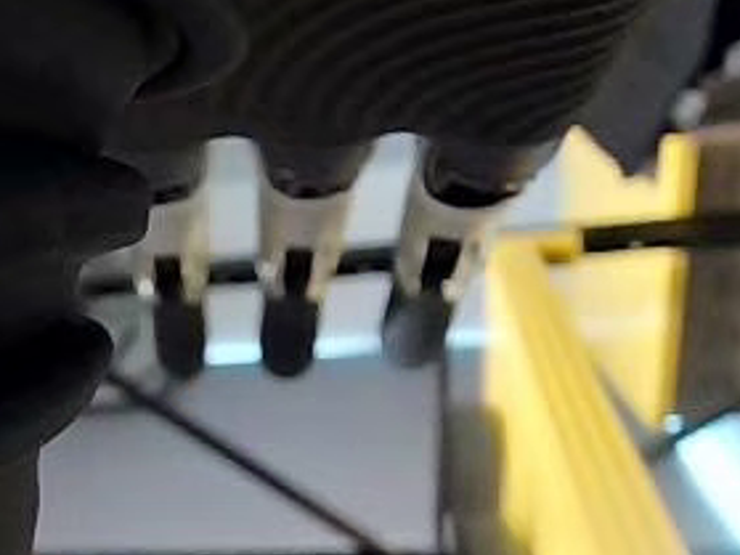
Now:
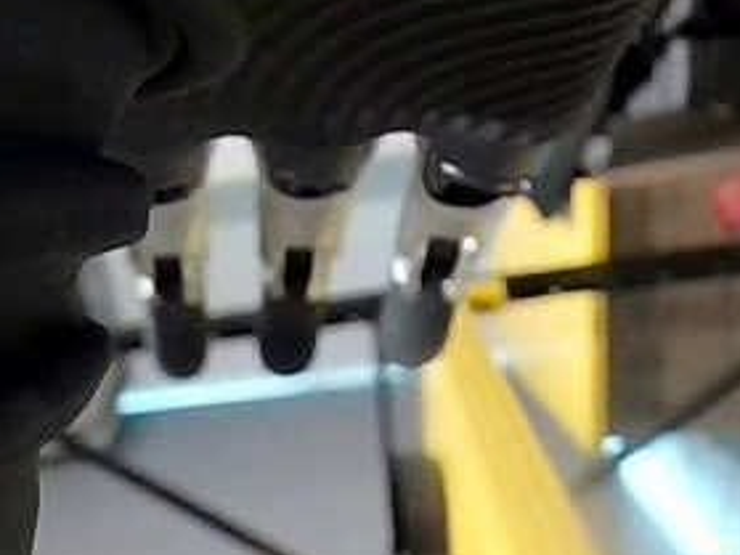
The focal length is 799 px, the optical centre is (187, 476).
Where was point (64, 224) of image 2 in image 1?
on the gripper
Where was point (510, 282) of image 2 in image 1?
[587, 234]
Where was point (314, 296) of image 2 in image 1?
on the gripper
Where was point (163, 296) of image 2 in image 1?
on the gripper
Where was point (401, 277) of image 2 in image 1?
on the gripper
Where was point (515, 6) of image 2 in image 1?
on the gripper
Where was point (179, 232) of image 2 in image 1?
on the gripper
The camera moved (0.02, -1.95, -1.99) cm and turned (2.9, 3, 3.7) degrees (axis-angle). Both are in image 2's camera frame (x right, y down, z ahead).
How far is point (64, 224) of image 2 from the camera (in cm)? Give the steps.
In image 1: it moves with the camera, so can't triangulate
Estimated depth ≈ 5.3 cm
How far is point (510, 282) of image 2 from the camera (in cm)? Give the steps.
In image 1: (587, 234)
Lens distortion: small
Without the rotation = (587, 234) rotated by (-2.9, -3, -3.7) degrees = (516, 260)
Shift in y = 260 - 282 = -22 px
Pixels from centre = 260 - 476 = -216 px
Depth = (focal length * move down - pixels from centre * move ahead) / shift = (799 * (-1.95) - (-216) * (-1.99)) / (-22) = (-1558.05 - 429.84) / (-22) = -1987.89 / (-22) = 90.4 cm
